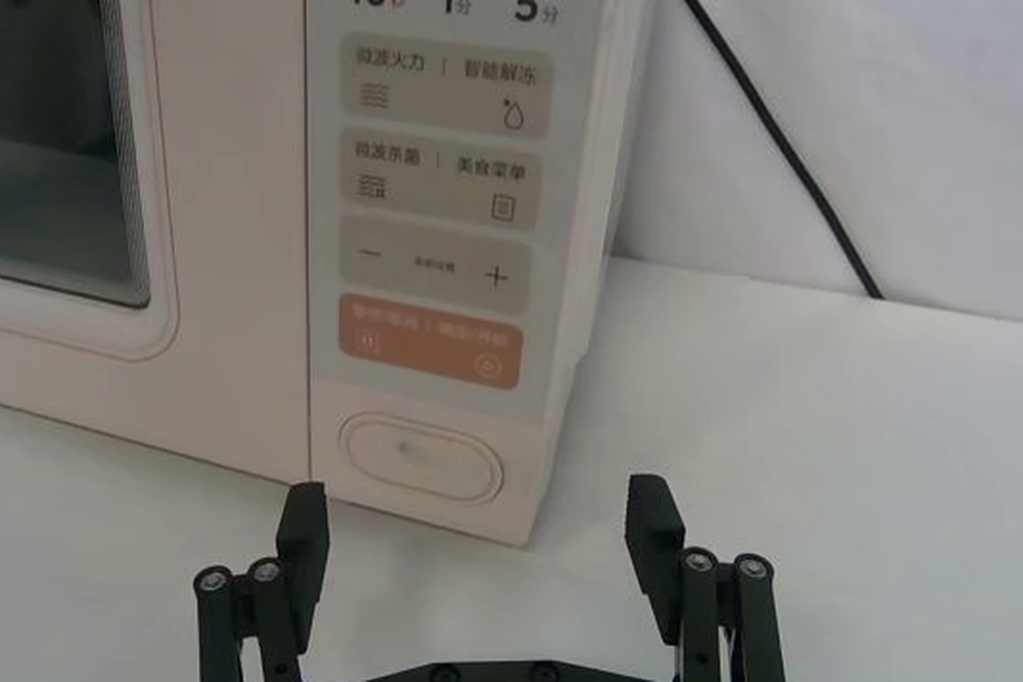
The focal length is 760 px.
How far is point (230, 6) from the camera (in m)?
0.208
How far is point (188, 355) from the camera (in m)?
0.266
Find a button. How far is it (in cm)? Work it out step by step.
Pixel: (397, 453)
Endpoints: (340, 437), (501, 478)
Apparent size = sqrt((501 - 340)^2 + (478 - 437)^2) = 166 px
Real size ≈ 5.6 cm
Distance = focal length * real size / apparent size = 760 * 5.6 / 166 = 25.6 cm
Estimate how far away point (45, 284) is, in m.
0.279
